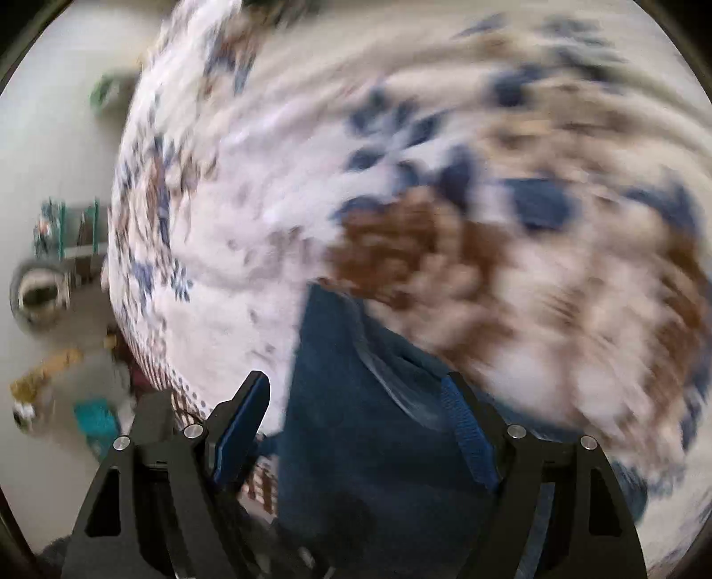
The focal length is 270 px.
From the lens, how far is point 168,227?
300mm

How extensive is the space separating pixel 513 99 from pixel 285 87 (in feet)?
0.607

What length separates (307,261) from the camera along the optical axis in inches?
8.21

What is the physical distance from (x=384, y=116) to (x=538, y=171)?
0.357ft

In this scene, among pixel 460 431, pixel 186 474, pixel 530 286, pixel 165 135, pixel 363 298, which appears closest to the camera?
pixel 186 474

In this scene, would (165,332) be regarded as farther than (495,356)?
Yes

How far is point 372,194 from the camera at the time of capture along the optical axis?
176 millimetres

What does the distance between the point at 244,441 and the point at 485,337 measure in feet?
0.474

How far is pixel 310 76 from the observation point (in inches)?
6.70

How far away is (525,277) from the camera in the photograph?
0.139 metres

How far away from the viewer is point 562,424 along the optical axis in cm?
13.6

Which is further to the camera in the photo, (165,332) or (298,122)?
(165,332)

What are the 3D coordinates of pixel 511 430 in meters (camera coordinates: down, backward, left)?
(0.040, -0.069, -0.049)

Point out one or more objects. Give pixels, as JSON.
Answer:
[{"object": "denim", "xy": [356, 401]}]

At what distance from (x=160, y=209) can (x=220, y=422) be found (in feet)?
1.232

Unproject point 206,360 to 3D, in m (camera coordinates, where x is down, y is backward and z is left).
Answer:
(0.077, -0.309, 0.192)

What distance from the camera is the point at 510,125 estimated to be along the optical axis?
0.123 m

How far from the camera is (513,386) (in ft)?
0.495
